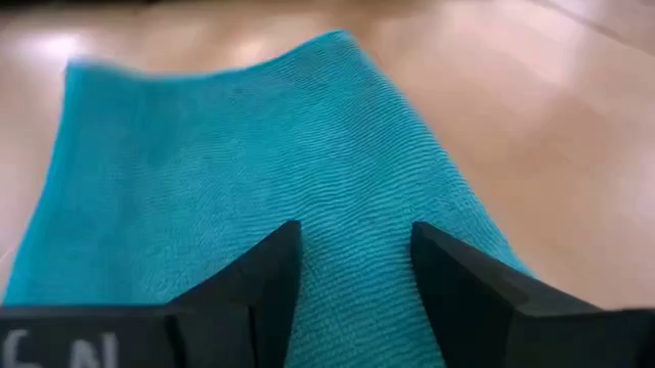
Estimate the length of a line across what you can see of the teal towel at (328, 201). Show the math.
Physical size ≈ 18.3 cm
Edges: (56, 141), (506, 241)
Size in pixels = √((506 - 56)² + (241 - 141)²) = 461 px
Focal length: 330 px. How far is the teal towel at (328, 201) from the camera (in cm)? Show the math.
Distance = focal length × physical size / size in pixels = 330 × 18.3 / 461 = 13.1 cm
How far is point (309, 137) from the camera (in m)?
0.15
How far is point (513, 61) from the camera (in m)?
0.22
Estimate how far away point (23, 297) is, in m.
0.10
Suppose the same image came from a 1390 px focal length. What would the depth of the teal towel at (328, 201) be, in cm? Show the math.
Distance = focal length × physical size / size in pixels = 1390 × 18.3 / 461 = 55.2 cm
